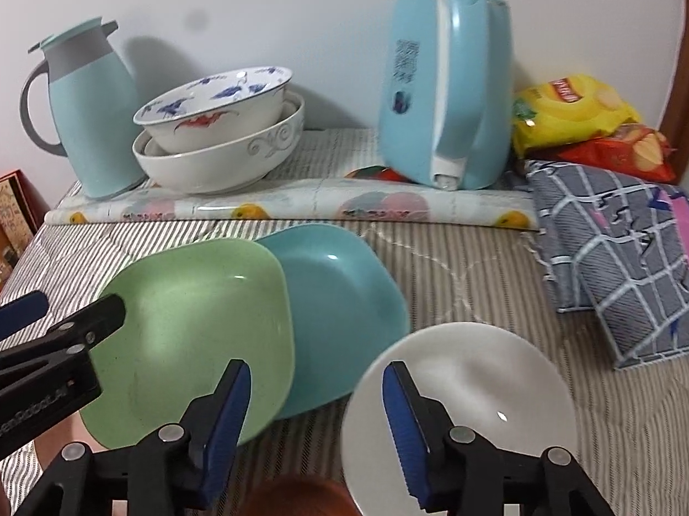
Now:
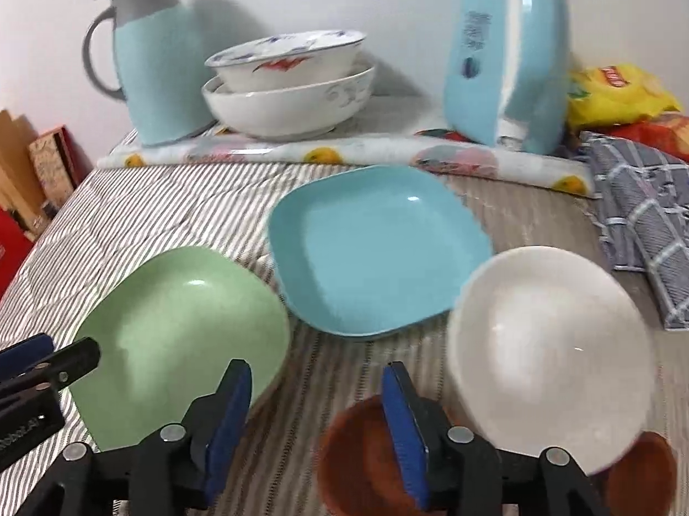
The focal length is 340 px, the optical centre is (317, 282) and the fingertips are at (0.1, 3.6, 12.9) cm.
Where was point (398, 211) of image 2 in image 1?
[320, 274]
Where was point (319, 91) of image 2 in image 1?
[240, 146]
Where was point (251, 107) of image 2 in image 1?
[176, 167]
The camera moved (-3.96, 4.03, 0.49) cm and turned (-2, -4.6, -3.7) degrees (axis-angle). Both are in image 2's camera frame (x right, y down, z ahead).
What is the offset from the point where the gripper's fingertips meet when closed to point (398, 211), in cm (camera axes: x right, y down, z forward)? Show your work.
Same point in image 1: (320, 274)
Lens distortion: small
Corrected for the turn = (320, 274) rotated by (2, 4.6, 3.7) degrees = (348, 263)
Shift in y = 263 - 211 = 52 px
Pixels from centre = 263 - 282 = -19 px
Depth = (focal length · move down - pixels from centre · move ahead) / shift = (340 · 4.03 - (-19) · 0.49) / 52 = (1370.2 - (-9.31)) / 52 = 1379.51 / 52 = 26.5 cm
Right of the camera ≈ 6.6 cm
Down from the camera ≈ -5.7 cm
From the fingertips = (right, down, depth) - fingertips = (6.6, -5.7, 26.5) - (0.1, 3.6, 12.9) = (6.5, -9.3, 13.6) cm
Between the fingers? no
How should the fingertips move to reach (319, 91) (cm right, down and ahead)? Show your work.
Same point in image 1: (240, 146)
Lens distortion: too large to triangulate
Depth by eye ≈ 27.0 cm
Right of the camera ≈ 0.2 cm
Down from the camera ≈ -17.2 cm
From the fingertips = (right, down, depth) - fingertips = (0.2, -17.2, 27.0) - (0.1, 3.6, 12.9) = (0.1, -20.8, 14.1) cm
Between the fingers? no
